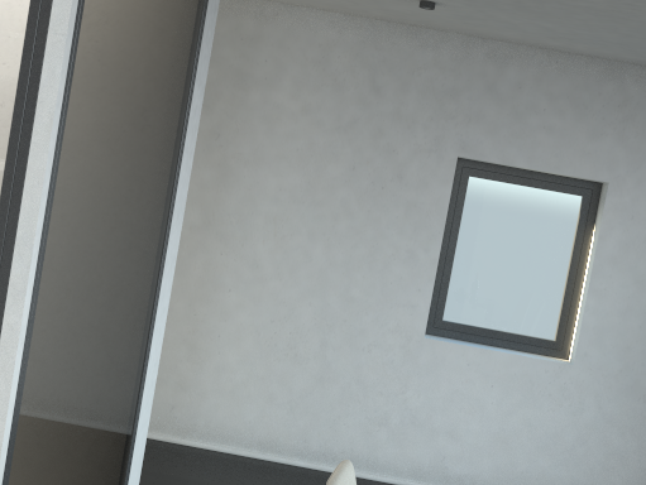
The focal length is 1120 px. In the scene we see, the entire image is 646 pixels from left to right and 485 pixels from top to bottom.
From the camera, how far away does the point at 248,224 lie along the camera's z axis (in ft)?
22.0

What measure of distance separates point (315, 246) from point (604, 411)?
1.98 meters

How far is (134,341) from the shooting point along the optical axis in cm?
448

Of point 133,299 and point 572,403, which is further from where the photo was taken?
point 572,403

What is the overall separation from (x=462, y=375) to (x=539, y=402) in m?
0.49

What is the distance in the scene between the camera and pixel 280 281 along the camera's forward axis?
22.0ft

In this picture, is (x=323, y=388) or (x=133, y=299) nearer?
(x=133, y=299)

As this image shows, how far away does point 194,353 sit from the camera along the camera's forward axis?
6771 mm

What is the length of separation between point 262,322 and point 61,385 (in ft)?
10.7

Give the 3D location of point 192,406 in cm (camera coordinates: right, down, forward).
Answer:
(-79, 99, 678)

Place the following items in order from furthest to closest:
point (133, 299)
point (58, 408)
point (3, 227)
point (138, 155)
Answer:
point (133, 299)
point (138, 155)
point (58, 408)
point (3, 227)

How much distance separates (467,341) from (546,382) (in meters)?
0.55

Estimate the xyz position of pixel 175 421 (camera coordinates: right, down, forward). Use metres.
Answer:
(-0.90, 1.09, 6.80)

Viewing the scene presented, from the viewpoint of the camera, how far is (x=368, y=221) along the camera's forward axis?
667 cm

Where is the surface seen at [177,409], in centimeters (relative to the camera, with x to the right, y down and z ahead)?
(-88, 102, 679)

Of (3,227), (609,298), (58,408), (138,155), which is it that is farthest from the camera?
(609,298)

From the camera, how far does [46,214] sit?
304 cm

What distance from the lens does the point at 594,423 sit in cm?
663

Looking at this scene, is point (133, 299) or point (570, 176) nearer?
point (133, 299)

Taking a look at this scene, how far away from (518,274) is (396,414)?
114 cm

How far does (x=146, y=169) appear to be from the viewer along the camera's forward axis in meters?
4.15

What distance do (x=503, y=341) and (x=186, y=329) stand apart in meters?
1.94

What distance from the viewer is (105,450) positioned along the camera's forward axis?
4.30 metres
